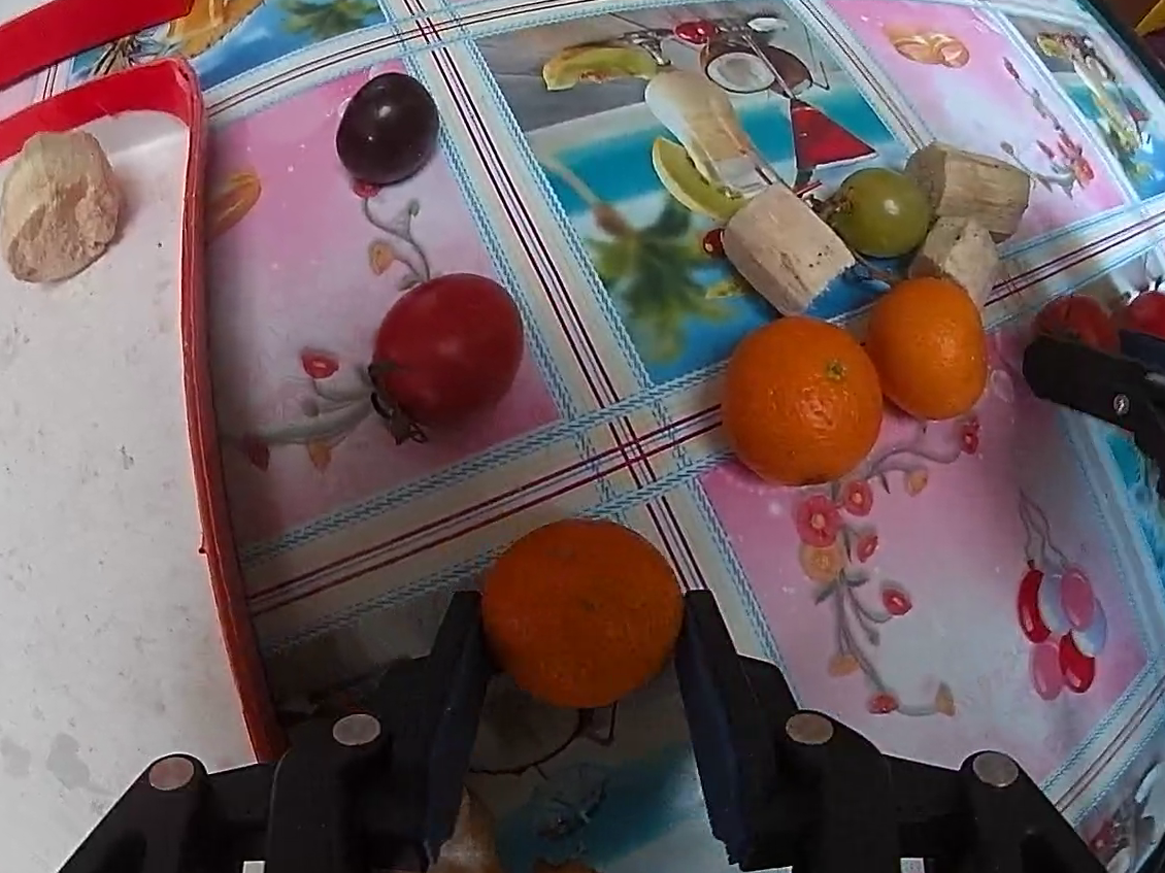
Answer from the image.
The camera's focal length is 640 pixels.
Tell me how wide the tomato located at (448,346) is. -> 3 cm.
How wide should I open the fingers to get around the small orange located at (580,603)? -> 3 cm.
How far off is the tomato located at (448,346) from the red-rimmed white tray located at (47,431)? -> 11 cm.
